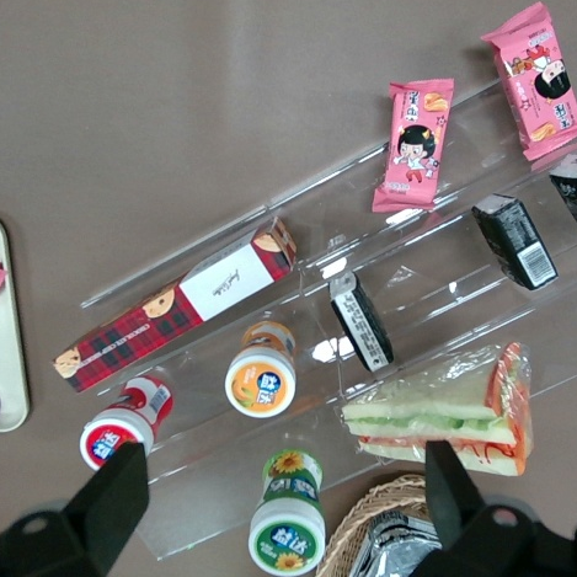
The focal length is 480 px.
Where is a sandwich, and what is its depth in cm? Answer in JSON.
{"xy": [466, 401], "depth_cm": 30.0}
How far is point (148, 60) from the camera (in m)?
0.469
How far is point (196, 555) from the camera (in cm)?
61.5
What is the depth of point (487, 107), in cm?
47.6
